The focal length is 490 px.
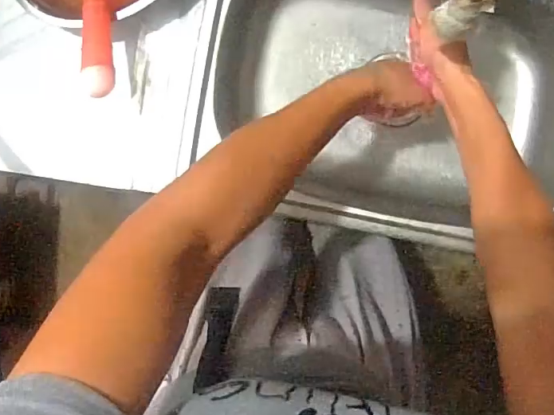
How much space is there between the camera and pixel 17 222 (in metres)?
1.306

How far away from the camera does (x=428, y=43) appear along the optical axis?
18.33 inches

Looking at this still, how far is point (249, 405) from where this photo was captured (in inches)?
9.85

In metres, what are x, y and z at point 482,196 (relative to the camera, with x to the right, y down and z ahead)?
(0.175, -0.011, 0.393)

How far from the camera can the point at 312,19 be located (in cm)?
69.4

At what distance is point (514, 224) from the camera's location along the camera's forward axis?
36.3cm

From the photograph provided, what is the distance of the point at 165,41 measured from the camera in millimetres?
563

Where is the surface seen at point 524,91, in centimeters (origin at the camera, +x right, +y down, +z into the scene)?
(37.2, -17.8, 65.9)

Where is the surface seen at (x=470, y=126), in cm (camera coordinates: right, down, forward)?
(17.8, -7.6, 42.4)

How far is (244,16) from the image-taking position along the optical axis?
598 mm

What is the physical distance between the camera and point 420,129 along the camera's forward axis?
71.2 cm

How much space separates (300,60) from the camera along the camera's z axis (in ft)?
2.295
